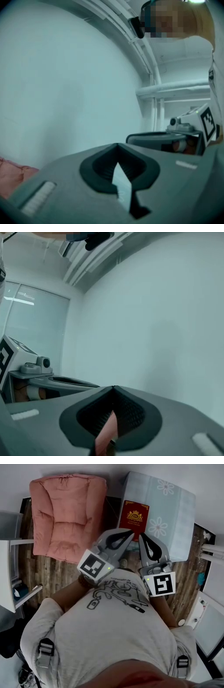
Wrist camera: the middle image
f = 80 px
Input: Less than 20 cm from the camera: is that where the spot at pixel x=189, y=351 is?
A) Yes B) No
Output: B
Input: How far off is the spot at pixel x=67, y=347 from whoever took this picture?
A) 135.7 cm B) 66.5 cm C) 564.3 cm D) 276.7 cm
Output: A
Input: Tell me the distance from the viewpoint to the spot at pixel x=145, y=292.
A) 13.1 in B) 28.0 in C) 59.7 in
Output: B
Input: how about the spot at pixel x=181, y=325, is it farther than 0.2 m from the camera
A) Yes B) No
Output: A
